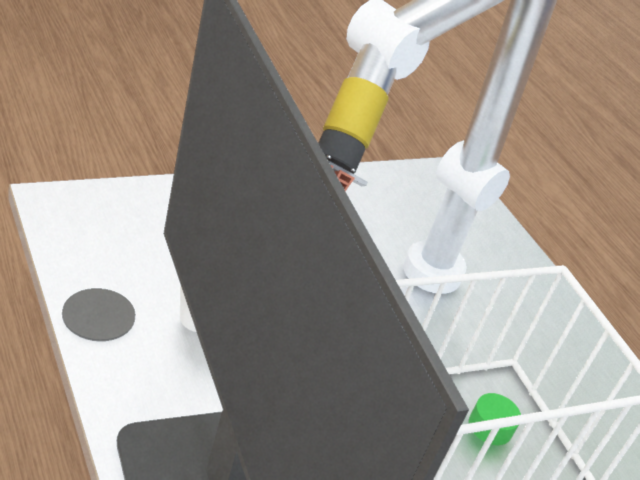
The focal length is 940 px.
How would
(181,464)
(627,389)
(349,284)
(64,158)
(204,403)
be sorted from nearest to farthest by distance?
(349,284)
(181,464)
(204,403)
(627,389)
(64,158)

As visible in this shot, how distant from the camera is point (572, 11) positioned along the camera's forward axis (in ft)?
15.449

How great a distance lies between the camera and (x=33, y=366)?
220.3cm

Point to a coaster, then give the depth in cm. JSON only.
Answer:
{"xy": [98, 314], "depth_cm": 122.5}

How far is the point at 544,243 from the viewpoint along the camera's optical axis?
3089 millimetres

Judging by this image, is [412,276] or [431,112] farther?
[431,112]

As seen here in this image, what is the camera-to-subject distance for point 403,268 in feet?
4.756

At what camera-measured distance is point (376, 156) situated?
127.99 inches

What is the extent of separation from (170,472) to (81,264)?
14.33 inches

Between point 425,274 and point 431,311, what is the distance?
0.740 feet

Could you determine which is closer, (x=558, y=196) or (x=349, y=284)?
(x=349, y=284)

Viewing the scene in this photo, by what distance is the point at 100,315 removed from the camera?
1225mm

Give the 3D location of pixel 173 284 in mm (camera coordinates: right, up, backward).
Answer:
(-203, -62, -1308)

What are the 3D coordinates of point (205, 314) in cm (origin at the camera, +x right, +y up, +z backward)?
(-12.3, -8.0, -101.3)

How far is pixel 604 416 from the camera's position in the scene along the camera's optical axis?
1.311 meters

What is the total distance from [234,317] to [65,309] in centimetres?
38.3

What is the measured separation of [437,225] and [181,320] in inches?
15.81

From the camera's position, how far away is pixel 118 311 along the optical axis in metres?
1.238
